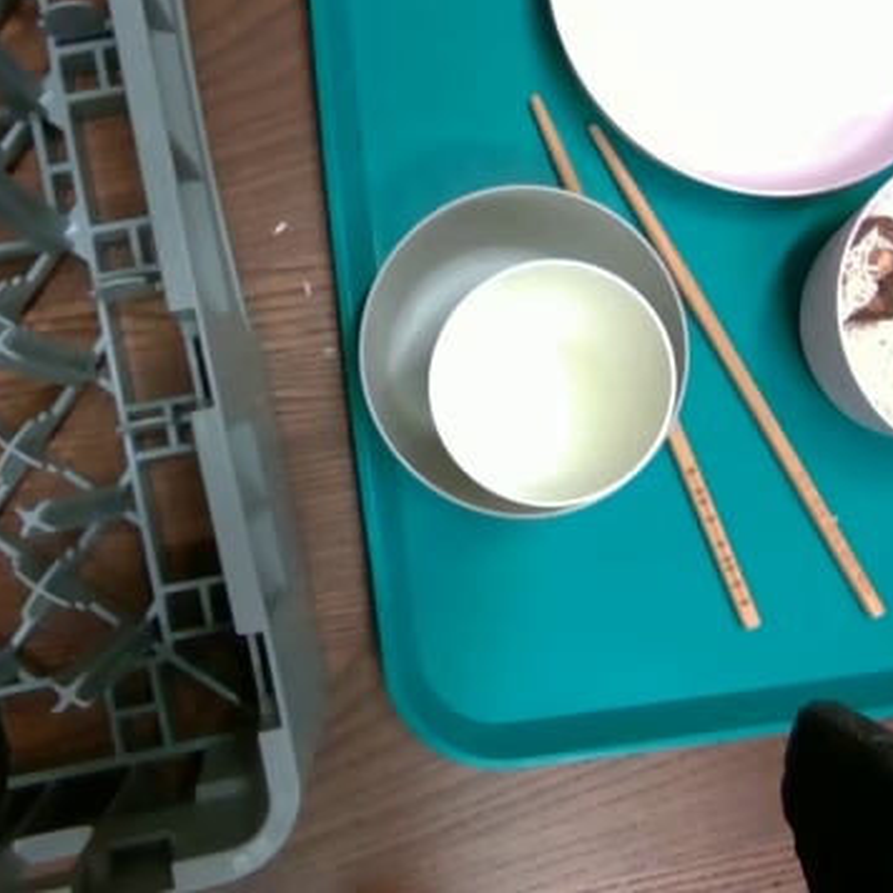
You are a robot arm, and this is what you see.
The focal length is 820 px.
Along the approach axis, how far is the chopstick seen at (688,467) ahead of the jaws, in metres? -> Roughly 0.23 metres.
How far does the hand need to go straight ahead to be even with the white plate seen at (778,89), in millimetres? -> About 304 millimetres along the axis.
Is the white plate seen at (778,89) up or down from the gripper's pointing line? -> In the gripper's frame, the vertical direction toward the white plate seen at (778,89) is up.
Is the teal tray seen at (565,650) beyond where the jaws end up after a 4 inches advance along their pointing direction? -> yes
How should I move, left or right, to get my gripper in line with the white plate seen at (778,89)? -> Right, no doubt.
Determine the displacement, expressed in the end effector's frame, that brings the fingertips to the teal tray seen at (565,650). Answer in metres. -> Using the gripper's own axes, the move from the fingertips to the teal tray seen at (565,650) is 0.07 metres to the right, 0.16 metres down and 0.20 metres forward.
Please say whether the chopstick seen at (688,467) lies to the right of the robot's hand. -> yes
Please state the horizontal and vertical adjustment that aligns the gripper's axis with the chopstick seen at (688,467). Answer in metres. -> To line the gripper up with the chopstick seen at (688,467) in its own frame, it should move 0.12 metres to the right and 0.09 metres down.
